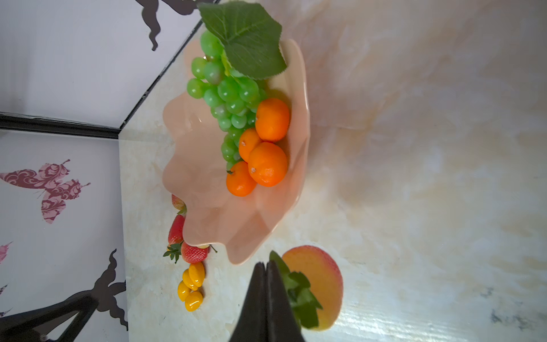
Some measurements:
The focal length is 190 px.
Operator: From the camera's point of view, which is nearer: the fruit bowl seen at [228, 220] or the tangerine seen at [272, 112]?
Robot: The tangerine.
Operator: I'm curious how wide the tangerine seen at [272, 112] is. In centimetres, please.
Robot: ~3 cm.
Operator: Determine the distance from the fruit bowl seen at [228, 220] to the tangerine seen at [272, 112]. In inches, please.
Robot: ~6 in.
